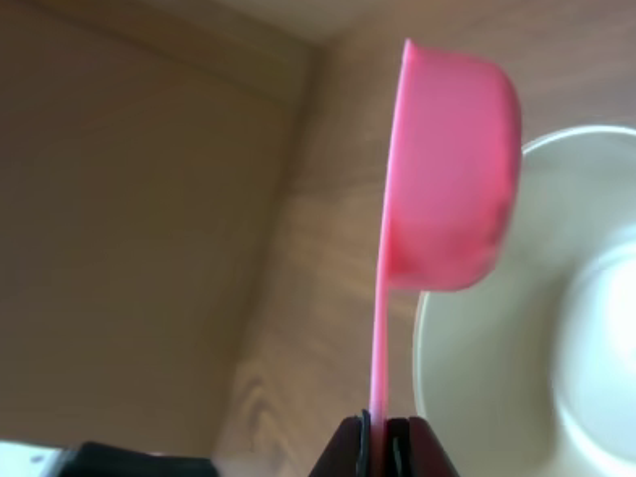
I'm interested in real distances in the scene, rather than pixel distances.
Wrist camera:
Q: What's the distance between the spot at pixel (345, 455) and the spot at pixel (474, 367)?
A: 211 millimetres
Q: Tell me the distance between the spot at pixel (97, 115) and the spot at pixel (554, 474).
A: 840 millimetres
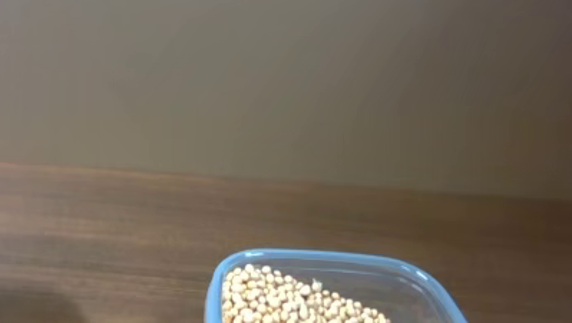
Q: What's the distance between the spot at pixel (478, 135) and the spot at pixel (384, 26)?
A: 198 millimetres
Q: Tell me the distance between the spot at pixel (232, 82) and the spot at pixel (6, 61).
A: 282 millimetres
